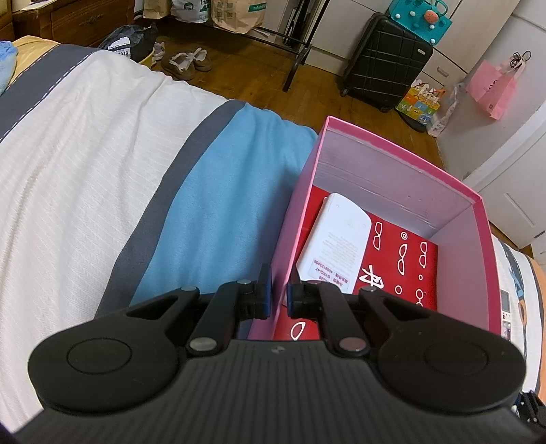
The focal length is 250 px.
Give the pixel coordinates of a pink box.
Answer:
(403,161)

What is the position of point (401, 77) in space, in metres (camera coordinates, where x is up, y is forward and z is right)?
(0.724, 1.125, 0.680)

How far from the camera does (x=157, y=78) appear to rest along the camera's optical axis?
13.19 inches

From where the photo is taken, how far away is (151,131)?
27.2 cm

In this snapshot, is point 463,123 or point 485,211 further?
point 463,123

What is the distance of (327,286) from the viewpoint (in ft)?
0.325

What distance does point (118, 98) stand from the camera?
0.283 metres

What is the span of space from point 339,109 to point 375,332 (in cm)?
130.0

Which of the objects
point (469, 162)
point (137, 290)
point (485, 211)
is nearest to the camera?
point (137, 290)

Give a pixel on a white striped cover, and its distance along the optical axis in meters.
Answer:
(85, 171), 0.219 meters

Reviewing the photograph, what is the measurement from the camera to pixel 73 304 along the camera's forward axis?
0.158m

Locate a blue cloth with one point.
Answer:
(218, 212)

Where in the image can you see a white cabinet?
(520, 185)

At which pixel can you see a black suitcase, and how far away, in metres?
[386,65], 1.092 metres

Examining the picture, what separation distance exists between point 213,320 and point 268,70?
4.500ft

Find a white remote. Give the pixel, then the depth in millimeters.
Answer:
(336, 236), 227 millimeters

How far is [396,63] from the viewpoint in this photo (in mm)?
1064

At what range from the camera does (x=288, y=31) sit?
1313mm

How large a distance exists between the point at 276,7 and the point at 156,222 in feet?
4.952

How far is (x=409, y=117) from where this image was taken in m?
1.417

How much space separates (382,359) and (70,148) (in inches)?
13.54

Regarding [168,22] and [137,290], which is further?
[168,22]

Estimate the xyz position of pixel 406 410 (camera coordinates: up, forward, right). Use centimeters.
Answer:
(-4.1, 3.5, 2.7)
